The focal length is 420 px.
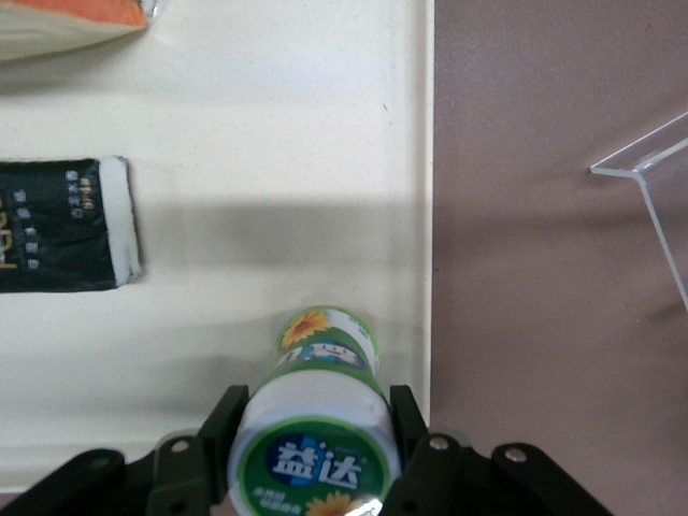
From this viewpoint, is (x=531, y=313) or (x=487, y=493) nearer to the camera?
(x=487, y=493)

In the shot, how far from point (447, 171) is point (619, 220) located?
0.084m

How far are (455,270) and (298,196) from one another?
8.1 cm

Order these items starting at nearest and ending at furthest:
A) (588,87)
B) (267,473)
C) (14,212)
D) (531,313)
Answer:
(267,473) < (14,212) < (588,87) < (531,313)

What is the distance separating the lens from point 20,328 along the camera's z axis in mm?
201

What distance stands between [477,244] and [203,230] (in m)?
0.127

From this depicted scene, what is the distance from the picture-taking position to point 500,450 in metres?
0.101

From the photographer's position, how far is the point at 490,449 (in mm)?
221

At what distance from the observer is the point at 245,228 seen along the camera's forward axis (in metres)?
0.189

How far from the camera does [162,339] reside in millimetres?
202

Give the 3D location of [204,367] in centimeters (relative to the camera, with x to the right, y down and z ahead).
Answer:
(-7.2, 5.4, 20.6)

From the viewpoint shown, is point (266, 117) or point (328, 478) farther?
point (266, 117)

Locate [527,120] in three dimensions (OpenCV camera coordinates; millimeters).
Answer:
(78, -60, 180)

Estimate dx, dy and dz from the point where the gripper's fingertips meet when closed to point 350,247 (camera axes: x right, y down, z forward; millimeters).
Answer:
(11, -58, 37)

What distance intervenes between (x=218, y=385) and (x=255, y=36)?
16.3 cm

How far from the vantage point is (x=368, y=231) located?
19.0 cm

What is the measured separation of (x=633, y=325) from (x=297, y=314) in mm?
166

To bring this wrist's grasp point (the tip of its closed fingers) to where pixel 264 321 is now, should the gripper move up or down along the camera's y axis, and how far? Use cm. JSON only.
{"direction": "up", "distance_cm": 2.3}

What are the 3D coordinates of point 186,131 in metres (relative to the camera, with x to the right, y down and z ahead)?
(-0.070, -0.055, 0.179)

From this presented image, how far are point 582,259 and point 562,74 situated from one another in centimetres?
8.4

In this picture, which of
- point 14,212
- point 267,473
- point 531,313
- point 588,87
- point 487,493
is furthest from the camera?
point 531,313

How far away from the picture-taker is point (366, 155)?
182 millimetres

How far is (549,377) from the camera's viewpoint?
21.0 centimetres

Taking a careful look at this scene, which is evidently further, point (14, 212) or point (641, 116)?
point (641, 116)

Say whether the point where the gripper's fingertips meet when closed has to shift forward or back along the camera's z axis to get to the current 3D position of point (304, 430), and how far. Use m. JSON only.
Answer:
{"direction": "back", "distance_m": 0.036}

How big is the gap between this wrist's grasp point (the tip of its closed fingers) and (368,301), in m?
0.057

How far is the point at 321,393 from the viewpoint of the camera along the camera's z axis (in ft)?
0.410
